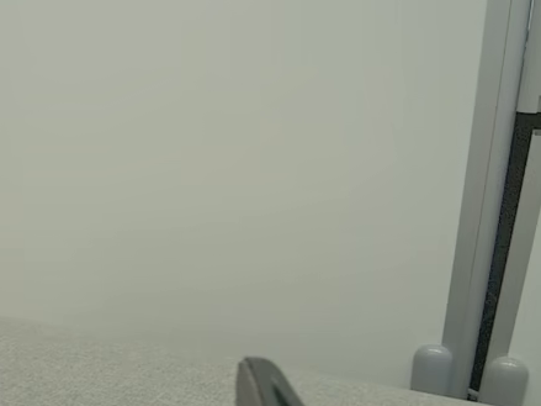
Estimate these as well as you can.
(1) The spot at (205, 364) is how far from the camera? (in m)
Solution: 0.434 m
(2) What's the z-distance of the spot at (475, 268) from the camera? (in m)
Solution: 0.684 m
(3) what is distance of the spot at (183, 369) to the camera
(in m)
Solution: 0.418 m
